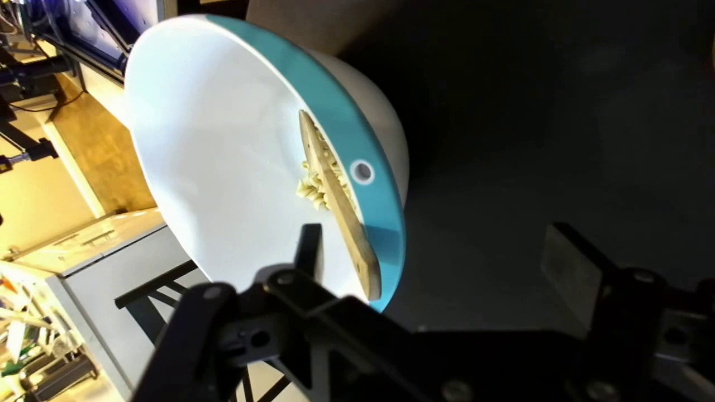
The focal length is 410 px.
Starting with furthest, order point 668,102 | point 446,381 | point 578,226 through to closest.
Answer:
point 578,226 > point 668,102 > point 446,381

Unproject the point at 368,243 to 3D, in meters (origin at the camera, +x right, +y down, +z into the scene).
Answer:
(0.005, 0.023, 0.227)

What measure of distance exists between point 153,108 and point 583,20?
1.168 feet

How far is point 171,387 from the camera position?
3.07 inches

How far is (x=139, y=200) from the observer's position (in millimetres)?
3266

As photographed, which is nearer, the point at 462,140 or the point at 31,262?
the point at 462,140

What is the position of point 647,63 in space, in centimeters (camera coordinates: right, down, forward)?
(17.9, -8.6, 25.5)

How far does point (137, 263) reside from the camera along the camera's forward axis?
1811 millimetres

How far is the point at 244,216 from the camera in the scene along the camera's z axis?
474 mm

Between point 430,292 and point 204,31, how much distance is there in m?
0.346

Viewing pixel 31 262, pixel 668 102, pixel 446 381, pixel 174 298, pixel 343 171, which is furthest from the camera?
pixel 31 262

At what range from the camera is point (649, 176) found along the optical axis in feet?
0.925

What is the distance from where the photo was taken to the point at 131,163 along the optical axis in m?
3.010

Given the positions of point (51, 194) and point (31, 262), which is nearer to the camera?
point (31, 262)

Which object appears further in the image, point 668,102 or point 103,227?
point 103,227

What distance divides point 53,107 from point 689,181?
427.0 cm

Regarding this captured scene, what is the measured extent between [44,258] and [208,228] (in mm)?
2366

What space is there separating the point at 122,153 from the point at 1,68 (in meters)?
2.599

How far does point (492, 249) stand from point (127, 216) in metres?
3.227

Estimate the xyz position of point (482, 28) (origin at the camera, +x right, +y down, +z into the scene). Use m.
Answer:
(0.091, -0.130, 0.306)

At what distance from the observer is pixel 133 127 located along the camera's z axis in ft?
1.271

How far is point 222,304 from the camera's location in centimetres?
10.3

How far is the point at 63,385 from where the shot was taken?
1840mm
